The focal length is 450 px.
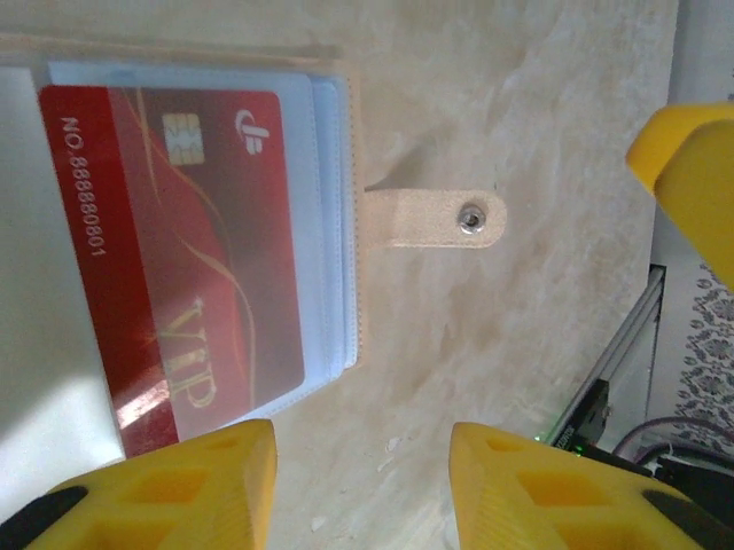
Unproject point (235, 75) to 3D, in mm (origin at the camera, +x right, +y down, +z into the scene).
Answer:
(-31, -50, 111)

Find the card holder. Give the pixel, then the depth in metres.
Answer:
[334,229], 0.140 metres

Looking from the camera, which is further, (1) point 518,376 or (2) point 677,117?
(1) point 518,376

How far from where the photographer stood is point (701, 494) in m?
0.314

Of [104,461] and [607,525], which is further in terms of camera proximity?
[104,461]

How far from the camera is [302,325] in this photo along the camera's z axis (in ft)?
0.458

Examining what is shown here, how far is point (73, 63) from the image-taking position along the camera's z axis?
8.7cm

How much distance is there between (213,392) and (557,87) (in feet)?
0.804

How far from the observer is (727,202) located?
71 millimetres

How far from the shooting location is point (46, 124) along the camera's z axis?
0.084 metres

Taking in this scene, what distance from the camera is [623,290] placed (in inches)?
17.20

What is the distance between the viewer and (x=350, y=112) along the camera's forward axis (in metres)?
0.150

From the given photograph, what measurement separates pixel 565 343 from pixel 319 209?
0.924ft

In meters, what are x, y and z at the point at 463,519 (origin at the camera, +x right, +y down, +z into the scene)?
(0.020, 0.045, 0.084)

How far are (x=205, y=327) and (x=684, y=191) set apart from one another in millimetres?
106

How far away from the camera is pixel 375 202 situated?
0.532ft

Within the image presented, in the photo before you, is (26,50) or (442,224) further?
(442,224)

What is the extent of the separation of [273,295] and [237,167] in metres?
0.037

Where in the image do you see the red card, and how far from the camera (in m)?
(184, 252), 0.107 m
